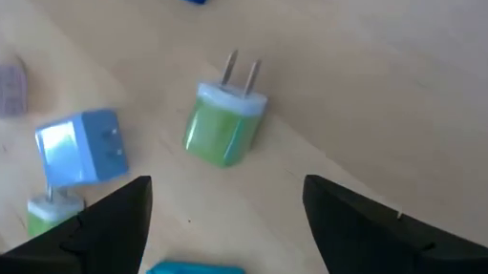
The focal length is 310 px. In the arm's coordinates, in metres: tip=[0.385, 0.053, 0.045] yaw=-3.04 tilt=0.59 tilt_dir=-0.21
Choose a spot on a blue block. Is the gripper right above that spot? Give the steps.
Blue block: pixel (79, 139)
Spot straight below the gripper: (282, 156)
Offset right in the image ≈ -0.118 m
Offset up in the image ≈ 0.001 m
Image right, in the arm's axes = (cos(yaw), sin(yaw)) = (cos(-3.04), sin(-3.04)) = (-0.995, -0.101)
Image up, in the arm's axes = (-sin(yaw), cos(yaw)) = (0.101, -0.995)
Move = offset right × image right + offset up × image up = -0.118 × (-0.995, -0.101) + 0.001 × (0.101, -0.995) = (0.118, 0.011) m
Target = tip + move = (0.385, 0.053) + (0.118, 0.011) = (0.503, 0.064) m
Distance to move = √(0.118² + 0.011²) = 0.119 m
Lined up (within 0.02 m)? 0.119 ≥ 0.02, so no
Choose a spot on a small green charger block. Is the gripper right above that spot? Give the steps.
Small green charger block: pixel (229, 108)
Spot straight below the gripper: (282, 156)
Offset right in the image ≈ -0.015 m
Offset up in the image ≈ 0.026 m
Image right, in the arm's axes = (cos(yaw), sin(yaw)) = (cos(-3.04), sin(-3.04)) = (-0.995, -0.101)
Image up, in the arm's axes = (-sin(yaw), cos(yaw)) = (0.101, -0.995)
Move = offset right × image right + offset up × image up = -0.015 × (-0.995, -0.101) + 0.026 × (0.101, -0.995) = (0.018, -0.024) m
Target = tip + move = (0.385, 0.053) + (0.018, -0.024) = (0.403, 0.029) m
Distance to move = √(0.018² + (-0.024)²) = 0.030 m
Lined up (within 0.02 m)? 0.030 ≥ 0.02, so no
